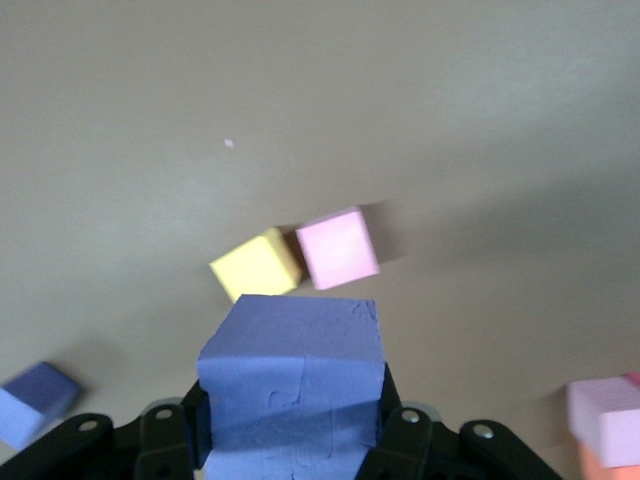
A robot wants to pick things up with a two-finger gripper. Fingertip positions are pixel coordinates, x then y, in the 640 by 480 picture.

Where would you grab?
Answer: [[302, 256], [377, 233]]

